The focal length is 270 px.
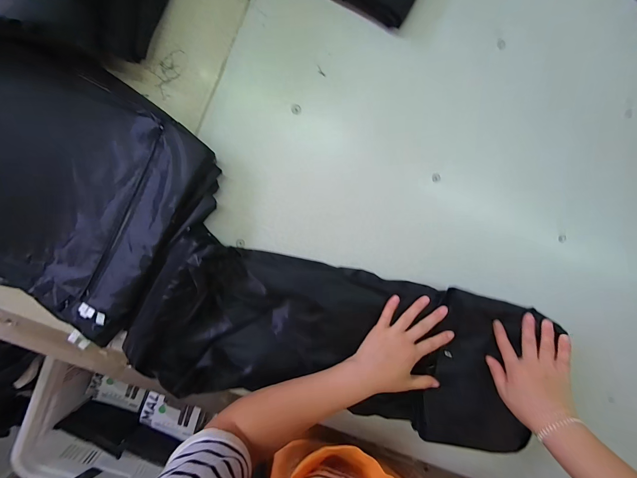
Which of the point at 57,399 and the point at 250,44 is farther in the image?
the point at 57,399

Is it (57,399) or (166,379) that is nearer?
(166,379)

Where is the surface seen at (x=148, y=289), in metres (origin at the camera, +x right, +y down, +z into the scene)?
(-0.236, 0.071, 0.375)

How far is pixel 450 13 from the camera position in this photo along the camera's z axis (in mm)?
411

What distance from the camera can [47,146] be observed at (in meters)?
0.38

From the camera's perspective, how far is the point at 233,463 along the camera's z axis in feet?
0.88

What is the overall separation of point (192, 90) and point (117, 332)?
0.37 metres

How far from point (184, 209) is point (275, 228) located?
0.431 feet

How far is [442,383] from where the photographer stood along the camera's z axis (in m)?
0.42

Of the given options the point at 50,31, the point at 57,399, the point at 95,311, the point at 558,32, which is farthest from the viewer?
the point at 57,399

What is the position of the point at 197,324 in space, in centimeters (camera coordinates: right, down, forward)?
(-18.0, 12.6, 40.0)

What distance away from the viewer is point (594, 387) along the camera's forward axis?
705 millimetres

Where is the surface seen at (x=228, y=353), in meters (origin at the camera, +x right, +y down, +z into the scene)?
(-0.132, 0.168, 0.395)

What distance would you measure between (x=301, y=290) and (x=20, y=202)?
1.380 feet

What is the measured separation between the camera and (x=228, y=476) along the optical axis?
25.6cm

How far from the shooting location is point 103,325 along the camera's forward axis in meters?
0.38

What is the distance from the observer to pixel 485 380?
42.9 centimetres

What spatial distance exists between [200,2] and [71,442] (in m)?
1.37

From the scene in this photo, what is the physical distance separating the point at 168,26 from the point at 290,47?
169 millimetres

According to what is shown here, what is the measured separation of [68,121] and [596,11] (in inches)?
31.22

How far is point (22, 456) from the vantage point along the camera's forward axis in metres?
0.84

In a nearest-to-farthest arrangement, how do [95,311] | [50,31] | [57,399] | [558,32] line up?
[50,31]
[95,311]
[558,32]
[57,399]

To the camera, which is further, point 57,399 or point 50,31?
point 57,399
